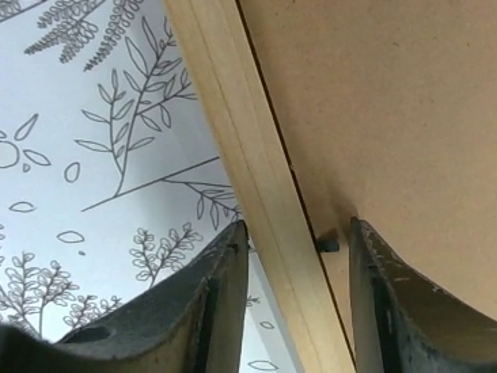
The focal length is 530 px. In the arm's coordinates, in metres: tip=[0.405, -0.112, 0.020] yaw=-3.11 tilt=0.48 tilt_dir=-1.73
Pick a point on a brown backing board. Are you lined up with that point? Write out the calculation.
Brown backing board: pixel (490, 29)
Where the gripper would land: (297, 237)
Error right in the picture: about 0.049 m
Error up in the picture: about 0.056 m
Picture right, in the arm's axes = (cos(yaw), sin(yaw)) = (cos(-3.11), sin(-3.11)) = (-1.000, -0.032)
Picture up, in the arm's axes = (-sin(yaw), cos(yaw)) = (0.032, -1.000)
Move = error right * picture right + error up * picture up = 0.049 * (-1.000, -0.032) + 0.056 * (0.032, -1.000) = (-0.047, -0.058) m
Goal = tip + move = (0.405, -0.112) + (-0.047, -0.058) = (0.358, -0.170) m
Length of the move = sqrt((-0.047)^2 + (-0.058)^2) = 0.075 m
Lined up (within 0.02 m)? 0.075 >= 0.02, so no
